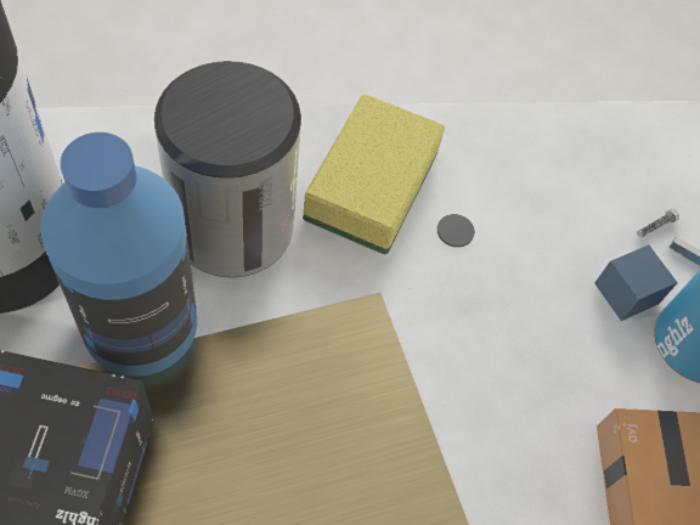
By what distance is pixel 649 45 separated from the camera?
5.559 ft

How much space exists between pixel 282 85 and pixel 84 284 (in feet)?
0.472

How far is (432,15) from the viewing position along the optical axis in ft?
5.532

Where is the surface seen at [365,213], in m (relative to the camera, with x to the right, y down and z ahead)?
(0.009, -0.028, 0.507)

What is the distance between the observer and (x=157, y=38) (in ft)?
5.242

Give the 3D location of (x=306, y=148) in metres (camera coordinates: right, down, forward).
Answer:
(-0.028, -0.073, 0.562)

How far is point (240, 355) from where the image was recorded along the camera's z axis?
1.597ft

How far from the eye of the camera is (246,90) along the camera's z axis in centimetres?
44.0

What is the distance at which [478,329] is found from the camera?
510 mm

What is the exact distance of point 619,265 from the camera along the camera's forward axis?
50.7 centimetres

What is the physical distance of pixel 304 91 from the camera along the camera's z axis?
1566mm

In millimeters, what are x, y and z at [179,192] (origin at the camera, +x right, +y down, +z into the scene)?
(-88, -36, 445)

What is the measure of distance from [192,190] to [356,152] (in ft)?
0.422

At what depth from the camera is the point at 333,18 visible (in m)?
1.660
